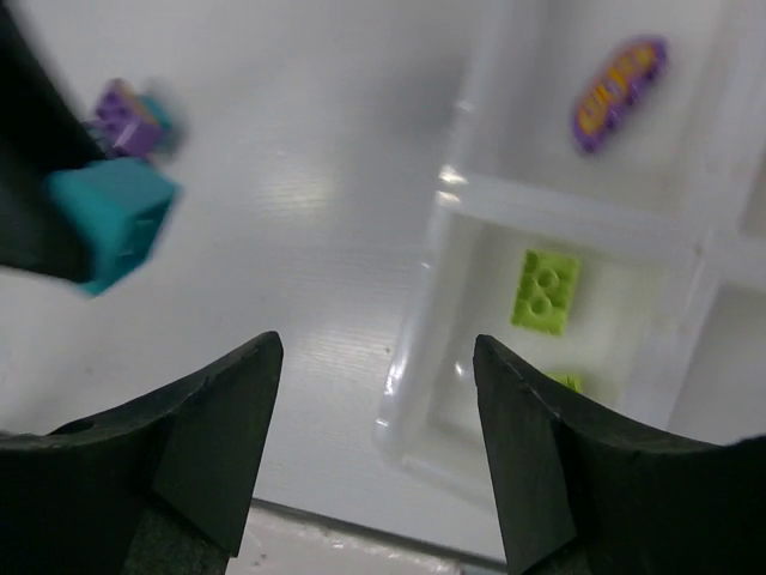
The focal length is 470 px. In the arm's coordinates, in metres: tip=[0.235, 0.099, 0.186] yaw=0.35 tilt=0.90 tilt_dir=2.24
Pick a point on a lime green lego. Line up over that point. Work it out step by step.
Lime green lego: pixel (548, 274)
Spot straight below the gripper: (484, 303)
Gap right in the picture ≈ 0.041 m
Gap up in the picture ≈ 0.019 m
Picture right, in the arm's axes = (cos(yaw), sin(yaw)) = (cos(0.35), sin(0.35)) = (0.939, 0.343)
Picture up, in the arm's axes = (-sin(yaw), cos(yaw)) = (-0.343, 0.939)
Move = gap right · picture right + gap up · picture up = 0.041 · (0.939, 0.343) + 0.019 · (-0.343, 0.939) = (0.032, 0.032) m
New position = tip + move = (0.235, 0.099) + (0.032, 0.032) = (0.267, 0.131) m
Length of the move = √(0.032² + 0.032²) = 0.045 m
Lined up before the move (within 0.02 m)? 0.045 ≥ 0.02, so no
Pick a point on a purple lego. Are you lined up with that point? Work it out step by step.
Purple lego: pixel (639, 60)
Spot straight below the gripper: (484, 303)
Gap right in the picture ≈ 0.086 m
Gap up in the picture ≈ 0.130 m
Picture right, in the arm's axes = (cos(yaw), sin(yaw)) = (cos(0.35), sin(0.35)) = (0.939, 0.343)
Picture up, in the arm's axes = (-sin(yaw), cos(yaw)) = (-0.343, 0.939)
Move = gap right · picture right + gap up · picture up = 0.086 · (0.939, 0.343) + 0.130 · (-0.343, 0.939) = (0.036, 0.152) m
New position = tip + move = (0.235, 0.099) + (0.036, 0.152) = (0.271, 0.251) m
Length of the move = √(0.036² + 0.152²) = 0.156 m
Lined up (within 0.02 m)? 0.156 ≥ 0.02, so no
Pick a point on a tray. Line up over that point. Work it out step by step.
Tray: pixel (695, 268)
Spot straight below the gripper: (484, 303)
Gap right in the picture ≈ 0.105 m
Gap up in the picture ≈ 0.023 m
Picture right, in the arm's axes = (cos(yaw), sin(yaw)) = (cos(0.35), sin(0.35)) = (0.939, 0.343)
Picture up, in the arm's axes = (-sin(yaw), cos(yaw)) = (-0.343, 0.939)
Move = gap right · picture right + gap up · picture up = 0.105 · (0.939, 0.343) + 0.023 · (-0.343, 0.939) = (0.091, 0.058) m
New position = tip + move = (0.235, 0.099) + (0.091, 0.058) = (0.326, 0.157) m
Length of the move = √(0.091² + 0.058²) = 0.108 m
Lined up before the move (within 0.02 m)? 0.108 ≥ 0.02, so no
